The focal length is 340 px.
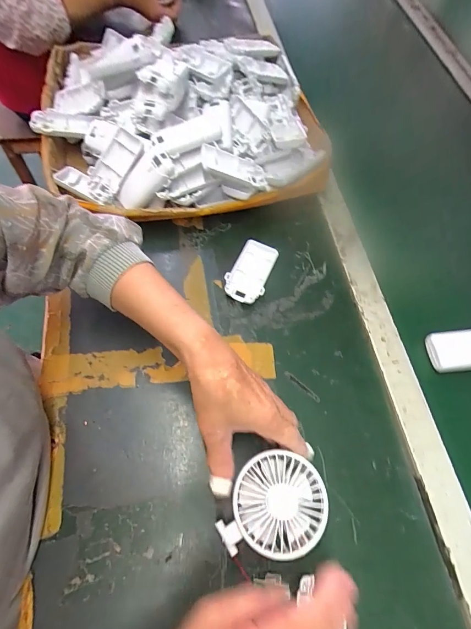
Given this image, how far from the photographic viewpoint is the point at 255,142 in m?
0.505

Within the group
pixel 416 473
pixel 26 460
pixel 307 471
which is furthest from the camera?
pixel 416 473

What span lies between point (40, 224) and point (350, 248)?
0.395m

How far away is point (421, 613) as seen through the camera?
32.6cm

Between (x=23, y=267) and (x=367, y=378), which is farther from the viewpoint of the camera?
(x=367, y=378)

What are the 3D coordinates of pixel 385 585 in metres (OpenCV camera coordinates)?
(0.147, 0.264, 0.335)

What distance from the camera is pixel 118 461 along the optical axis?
36.0 cm

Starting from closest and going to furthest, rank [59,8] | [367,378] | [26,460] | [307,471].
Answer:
[26,460] → [307,471] → [367,378] → [59,8]

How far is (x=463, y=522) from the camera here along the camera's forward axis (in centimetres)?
34.9

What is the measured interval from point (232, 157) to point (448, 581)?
53.0cm

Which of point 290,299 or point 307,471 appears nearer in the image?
point 307,471

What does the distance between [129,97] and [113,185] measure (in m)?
0.135

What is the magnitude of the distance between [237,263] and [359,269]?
176 mm

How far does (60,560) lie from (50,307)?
28.9 centimetres

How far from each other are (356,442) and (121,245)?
0.329 metres

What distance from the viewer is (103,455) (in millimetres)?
361

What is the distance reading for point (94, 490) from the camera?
345 mm

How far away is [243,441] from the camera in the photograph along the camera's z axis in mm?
373

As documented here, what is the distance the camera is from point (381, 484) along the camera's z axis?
369mm

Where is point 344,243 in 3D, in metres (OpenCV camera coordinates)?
(0.161, -0.106, 0.509)

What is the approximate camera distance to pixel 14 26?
0.598 metres

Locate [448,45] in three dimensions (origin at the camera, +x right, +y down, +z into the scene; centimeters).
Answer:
(52.4, -66.3, 84.6)

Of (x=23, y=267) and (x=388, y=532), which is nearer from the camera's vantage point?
(x=23, y=267)
